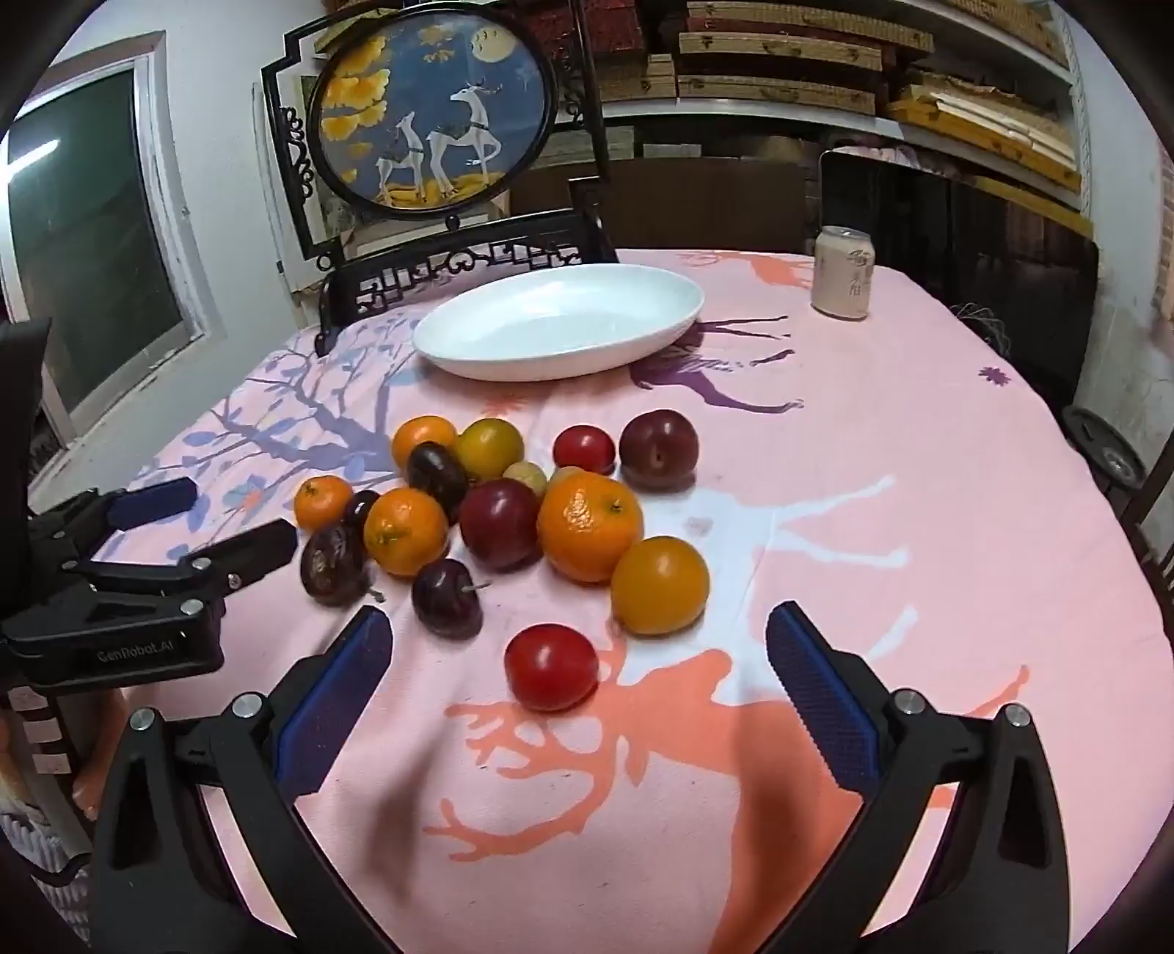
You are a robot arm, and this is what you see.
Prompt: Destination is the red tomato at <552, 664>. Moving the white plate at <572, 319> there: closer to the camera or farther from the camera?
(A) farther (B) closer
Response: B

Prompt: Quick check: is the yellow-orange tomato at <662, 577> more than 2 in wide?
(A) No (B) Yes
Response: A

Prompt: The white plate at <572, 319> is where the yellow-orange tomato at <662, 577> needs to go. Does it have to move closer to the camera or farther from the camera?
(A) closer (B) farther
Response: B

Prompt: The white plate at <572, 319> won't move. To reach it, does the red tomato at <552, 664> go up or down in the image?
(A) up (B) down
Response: A

